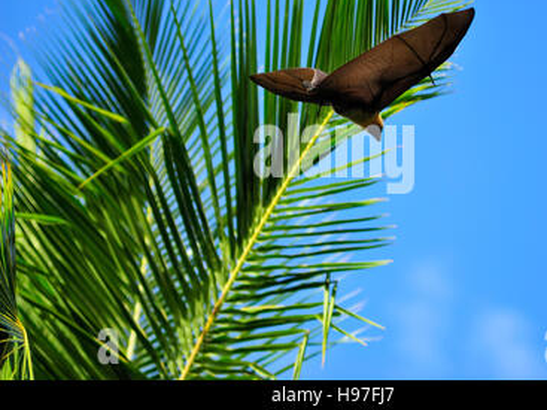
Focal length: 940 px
Estimate depth: the flying bat at x=376, y=70. (Unit: centimetres)
=> around 328 cm
distance from the frond stem at x=248, y=251 to the flying bat at x=376, y=70, in centimetres?
=> around 169 cm
From the camera, how far is the frond stem at x=248, y=251, in centimetres?
=> around 468 cm
